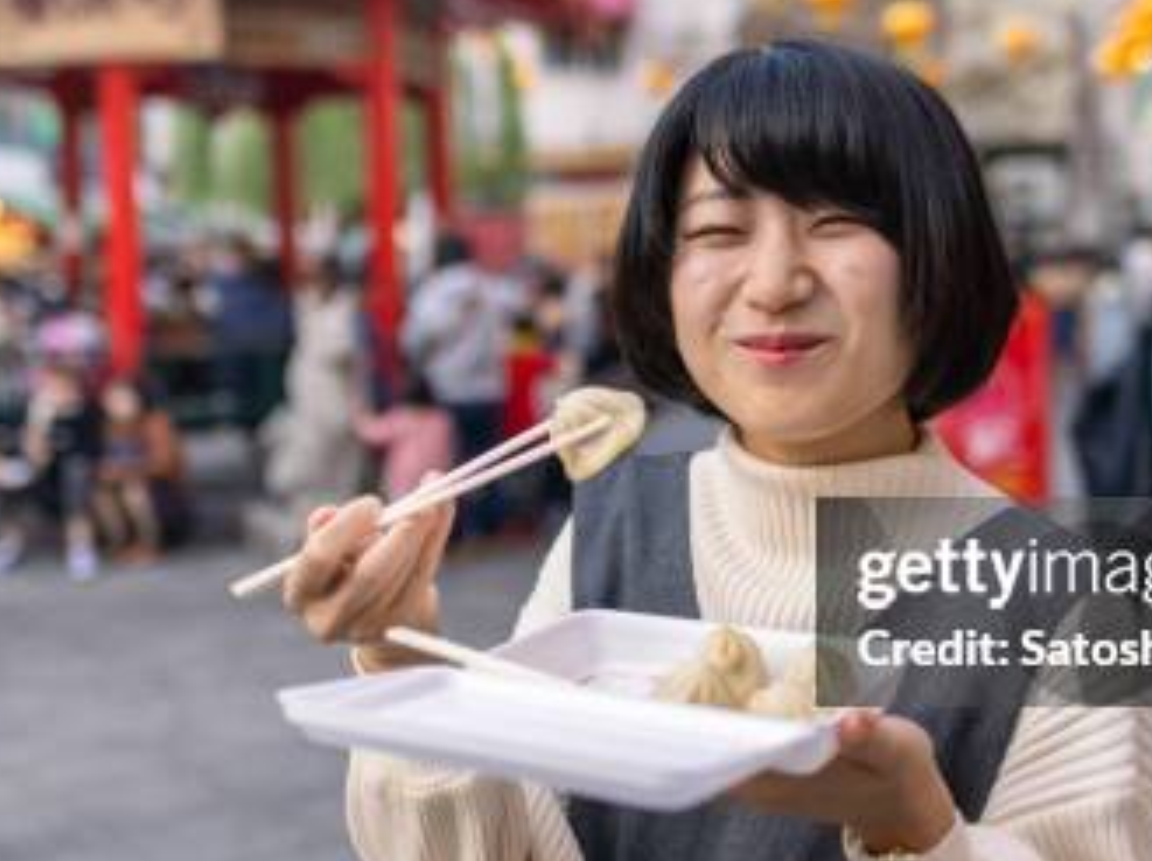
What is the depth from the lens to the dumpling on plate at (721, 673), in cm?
109.2
